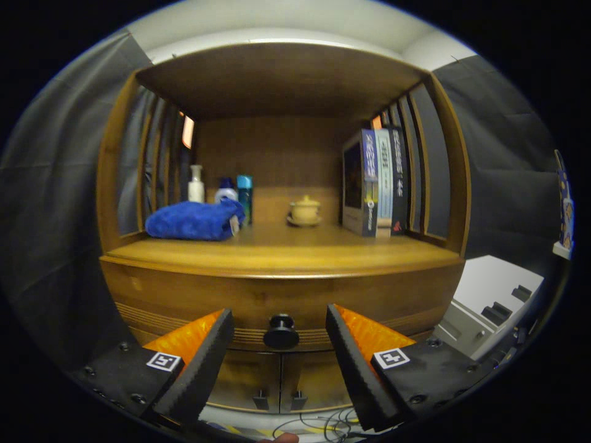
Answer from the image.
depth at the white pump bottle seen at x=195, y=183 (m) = 0.504
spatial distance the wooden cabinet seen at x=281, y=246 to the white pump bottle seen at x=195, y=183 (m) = 0.367
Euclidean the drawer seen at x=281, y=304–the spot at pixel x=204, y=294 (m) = 0.089
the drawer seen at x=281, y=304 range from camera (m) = 0.203
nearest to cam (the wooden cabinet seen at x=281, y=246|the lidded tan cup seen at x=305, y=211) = wooden cabinet
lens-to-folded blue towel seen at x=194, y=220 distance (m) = 0.317
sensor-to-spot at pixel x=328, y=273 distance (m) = 0.204
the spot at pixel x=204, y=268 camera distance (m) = 0.200
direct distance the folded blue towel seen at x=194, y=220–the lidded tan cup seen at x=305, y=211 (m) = 0.255
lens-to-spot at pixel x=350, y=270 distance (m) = 0.208
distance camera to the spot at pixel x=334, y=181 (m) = 0.586
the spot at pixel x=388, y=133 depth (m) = 0.357
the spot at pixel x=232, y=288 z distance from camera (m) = 0.197
